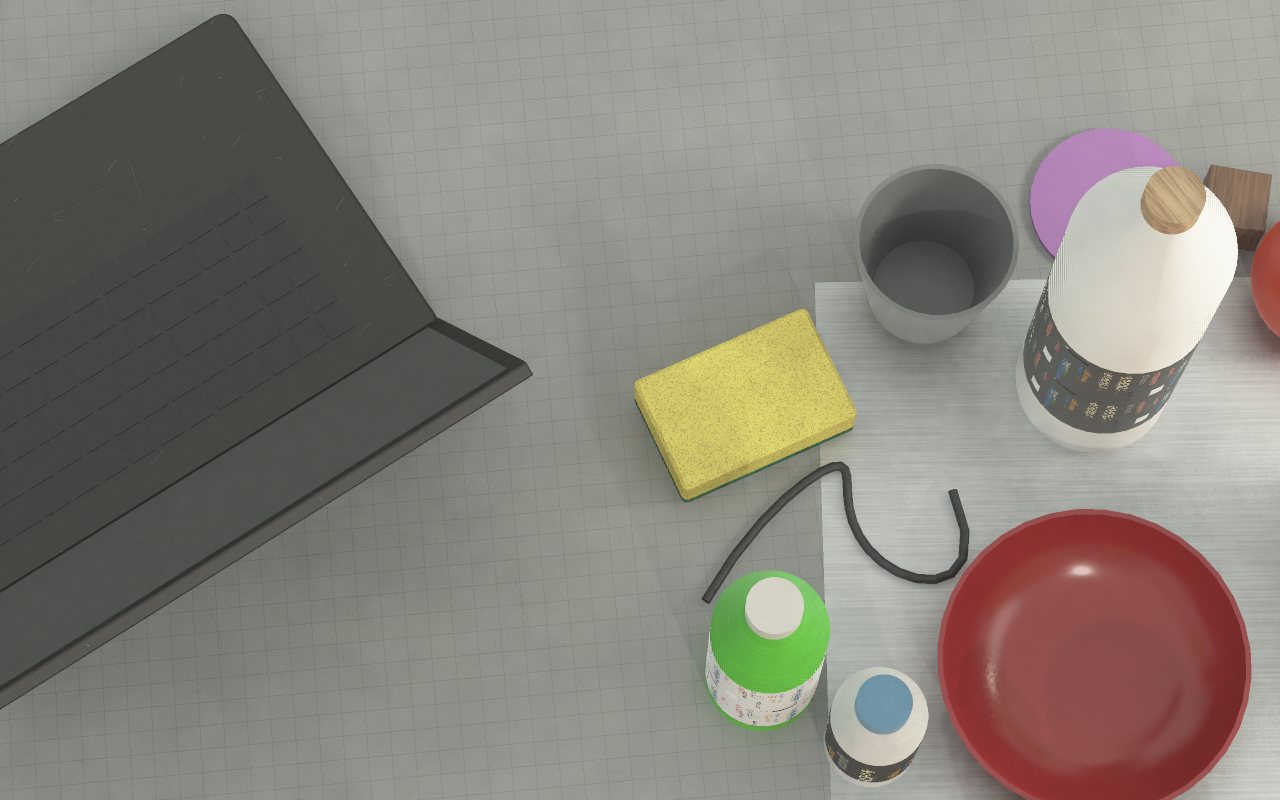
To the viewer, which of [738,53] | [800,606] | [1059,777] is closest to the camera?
[800,606]

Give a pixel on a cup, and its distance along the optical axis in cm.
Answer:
[934,250], 201.2 cm

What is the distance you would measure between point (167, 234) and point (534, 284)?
214 mm

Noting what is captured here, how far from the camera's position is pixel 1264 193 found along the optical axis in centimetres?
199.0

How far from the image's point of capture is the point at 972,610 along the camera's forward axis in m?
1.933

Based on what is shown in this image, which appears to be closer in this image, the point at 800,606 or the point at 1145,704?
the point at 800,606

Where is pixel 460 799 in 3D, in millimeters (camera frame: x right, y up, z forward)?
(-100, -222, 1923)

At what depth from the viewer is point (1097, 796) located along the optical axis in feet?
6.249

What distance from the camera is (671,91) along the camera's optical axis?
2.044 m

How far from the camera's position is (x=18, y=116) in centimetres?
203.6

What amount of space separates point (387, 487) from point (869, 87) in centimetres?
37.1

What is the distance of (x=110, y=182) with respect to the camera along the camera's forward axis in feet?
6.603

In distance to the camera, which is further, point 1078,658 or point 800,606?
point 1078,658

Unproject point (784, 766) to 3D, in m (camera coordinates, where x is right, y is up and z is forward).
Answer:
(0.080, -0.204, 1.930)

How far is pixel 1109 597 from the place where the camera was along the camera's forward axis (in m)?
1.953

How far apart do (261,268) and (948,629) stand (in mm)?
446

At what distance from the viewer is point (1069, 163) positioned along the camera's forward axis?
202.8 cm

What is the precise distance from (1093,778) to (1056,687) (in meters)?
0.056
